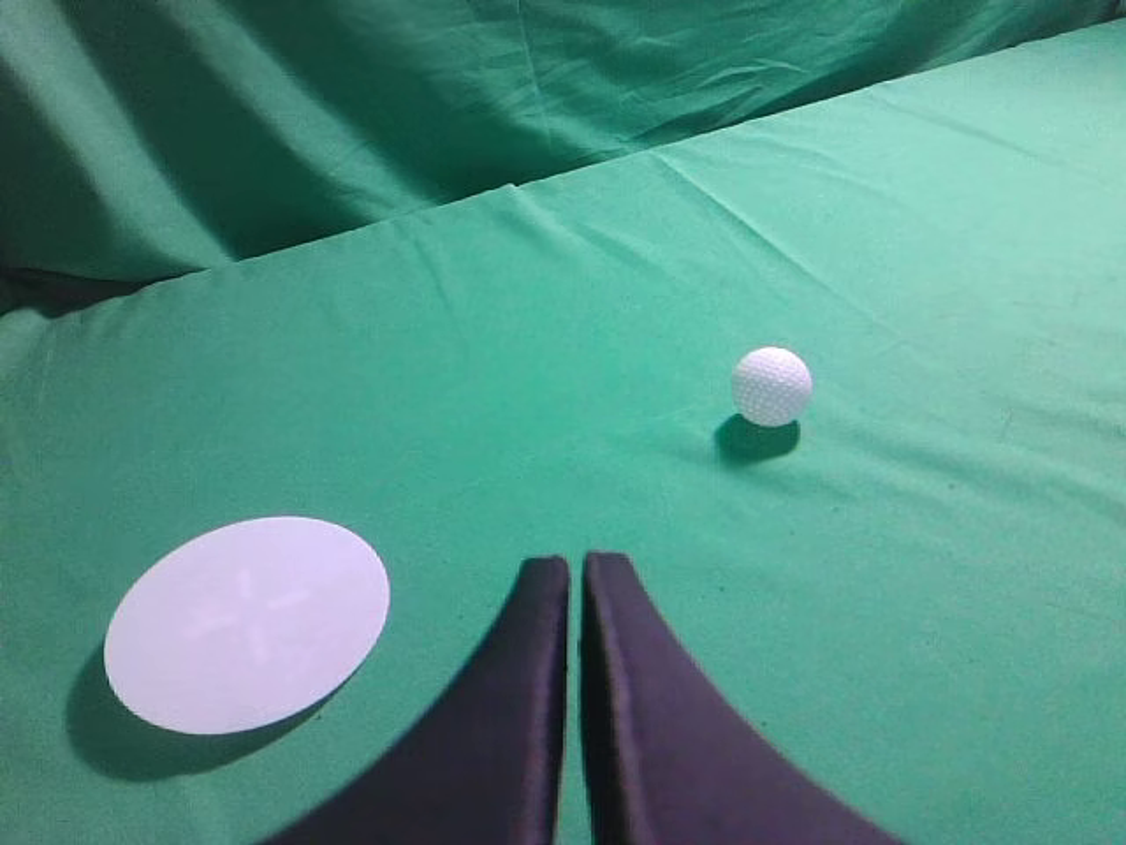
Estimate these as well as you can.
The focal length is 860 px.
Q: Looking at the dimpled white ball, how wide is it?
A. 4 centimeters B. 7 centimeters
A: A
